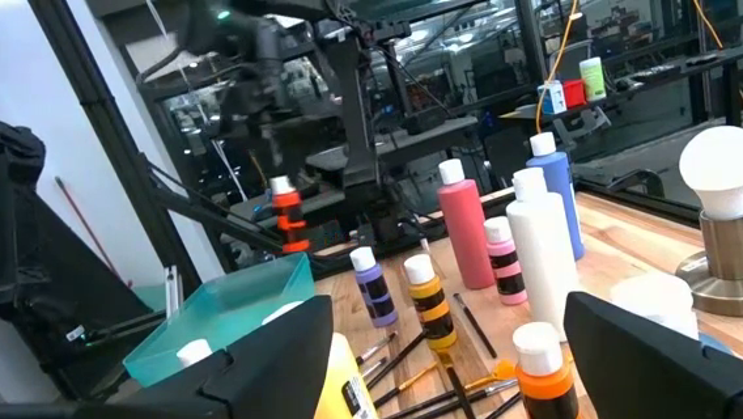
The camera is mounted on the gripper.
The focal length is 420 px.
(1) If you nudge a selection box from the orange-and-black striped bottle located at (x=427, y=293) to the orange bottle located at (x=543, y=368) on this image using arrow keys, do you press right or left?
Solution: Right
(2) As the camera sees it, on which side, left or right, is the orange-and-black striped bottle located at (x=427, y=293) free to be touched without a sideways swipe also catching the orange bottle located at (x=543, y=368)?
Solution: Left
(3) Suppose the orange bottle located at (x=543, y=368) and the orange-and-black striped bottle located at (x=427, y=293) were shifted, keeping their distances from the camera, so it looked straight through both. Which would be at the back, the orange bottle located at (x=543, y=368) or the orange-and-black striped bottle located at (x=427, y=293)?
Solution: The orange-and-black striped bottle
